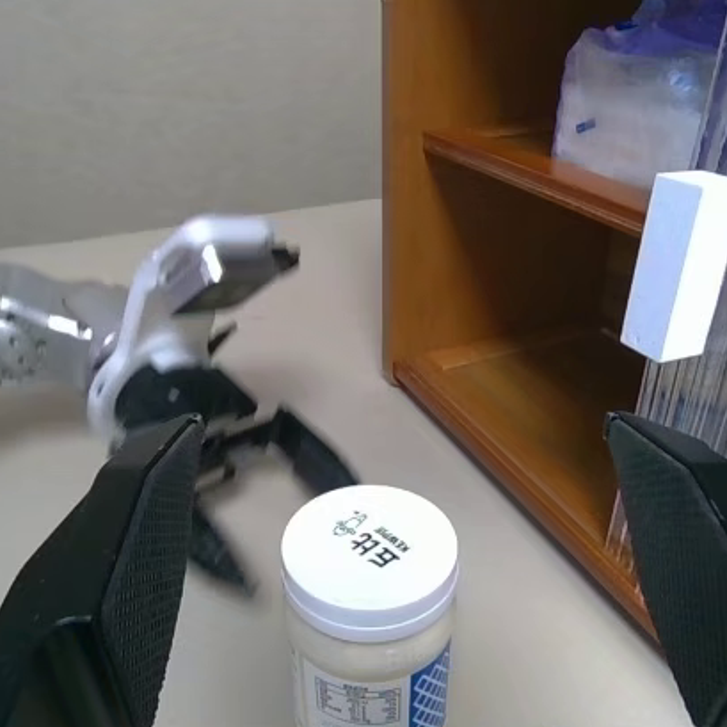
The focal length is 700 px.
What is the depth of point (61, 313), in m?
0.346
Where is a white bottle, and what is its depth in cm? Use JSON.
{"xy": [370, 571], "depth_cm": 20.1}
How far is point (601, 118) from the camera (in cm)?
28.4
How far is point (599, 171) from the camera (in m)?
0.292
